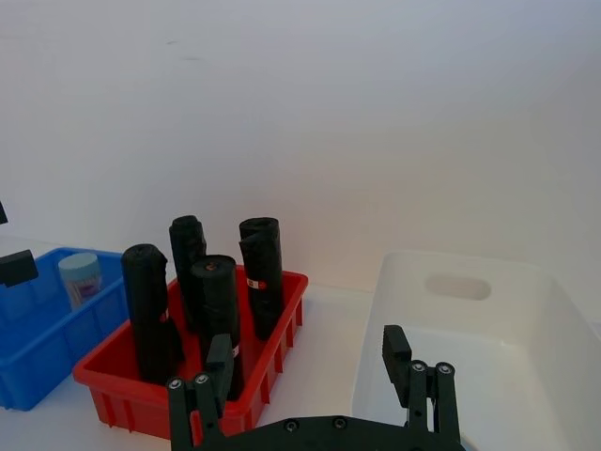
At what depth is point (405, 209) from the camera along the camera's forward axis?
0.532m

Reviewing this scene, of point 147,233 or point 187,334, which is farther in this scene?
point 147,233

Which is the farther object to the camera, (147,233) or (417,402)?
(147,233)

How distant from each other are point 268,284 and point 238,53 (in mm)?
322

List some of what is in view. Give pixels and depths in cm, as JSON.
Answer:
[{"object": "jar", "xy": [80, 276], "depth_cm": 51.2}]

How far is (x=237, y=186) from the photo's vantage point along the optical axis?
59.7 centimetres

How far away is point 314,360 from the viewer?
0.455 m

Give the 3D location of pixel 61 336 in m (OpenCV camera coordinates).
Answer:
(-0.268, 0.125, 0.412)

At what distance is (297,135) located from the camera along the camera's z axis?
0.535m

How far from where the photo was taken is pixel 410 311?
49.3 centimetres

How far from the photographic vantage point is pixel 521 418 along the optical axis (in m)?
0.365

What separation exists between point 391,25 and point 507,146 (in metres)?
0.208

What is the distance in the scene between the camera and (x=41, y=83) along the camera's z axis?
624 millimetres

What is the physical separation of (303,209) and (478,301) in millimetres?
275

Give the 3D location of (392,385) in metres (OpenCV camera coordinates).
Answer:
(0.103, 0.178, 0.409)

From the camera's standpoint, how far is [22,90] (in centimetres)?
64.1

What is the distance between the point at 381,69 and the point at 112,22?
0.407 m

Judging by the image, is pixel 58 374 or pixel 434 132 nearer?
pixel 58 374
